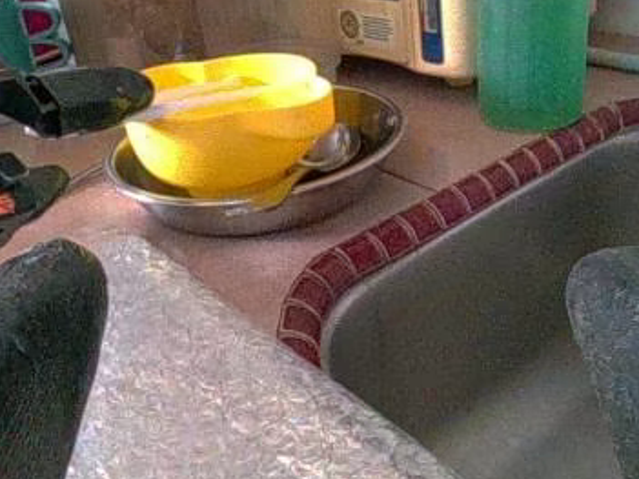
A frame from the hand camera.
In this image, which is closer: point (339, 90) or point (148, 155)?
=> Point (148, 155).
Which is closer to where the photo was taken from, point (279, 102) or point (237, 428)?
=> Point (237, 428).
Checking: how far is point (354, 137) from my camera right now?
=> 41.7 cm.
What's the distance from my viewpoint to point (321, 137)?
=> 38.1 cm.
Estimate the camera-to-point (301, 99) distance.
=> 36.3 cm.
